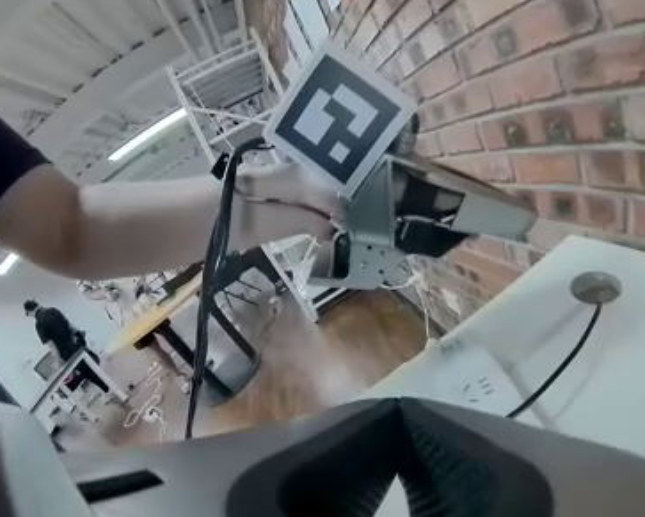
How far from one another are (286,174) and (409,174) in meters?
0.079

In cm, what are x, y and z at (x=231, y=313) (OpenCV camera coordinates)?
(-101.3, 59.9, 301.5)

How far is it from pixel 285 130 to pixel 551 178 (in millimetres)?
357

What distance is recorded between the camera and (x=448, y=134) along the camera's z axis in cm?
44.2

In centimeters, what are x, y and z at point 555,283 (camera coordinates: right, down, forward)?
(26.3, 3.0, 23.0)

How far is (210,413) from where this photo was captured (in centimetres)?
165.4

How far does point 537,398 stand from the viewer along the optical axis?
153 mm

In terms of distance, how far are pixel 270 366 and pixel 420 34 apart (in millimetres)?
1845

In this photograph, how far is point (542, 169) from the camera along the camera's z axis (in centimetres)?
27.8

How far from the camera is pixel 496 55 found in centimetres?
25.2

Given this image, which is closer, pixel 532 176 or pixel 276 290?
pixel 532 176

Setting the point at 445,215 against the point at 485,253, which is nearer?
the point at 445,215

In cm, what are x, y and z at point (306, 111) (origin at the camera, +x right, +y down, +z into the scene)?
(-1.1, -7.5, 13.0)

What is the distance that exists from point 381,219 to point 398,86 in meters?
0.526

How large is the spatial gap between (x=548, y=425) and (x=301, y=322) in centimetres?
200.6

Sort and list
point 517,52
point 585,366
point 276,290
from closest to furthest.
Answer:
point 585,366
point 517,52
point 276,290

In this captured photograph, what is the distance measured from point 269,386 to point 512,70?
70.23 inches

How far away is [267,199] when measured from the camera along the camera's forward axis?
18.2 centimetres

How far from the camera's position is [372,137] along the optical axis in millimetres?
126

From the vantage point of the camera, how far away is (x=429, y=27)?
33.3cm

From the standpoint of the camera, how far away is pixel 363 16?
0.477 metres

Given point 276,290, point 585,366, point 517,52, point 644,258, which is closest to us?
point 585,366

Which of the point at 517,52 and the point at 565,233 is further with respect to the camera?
the point at 565,233
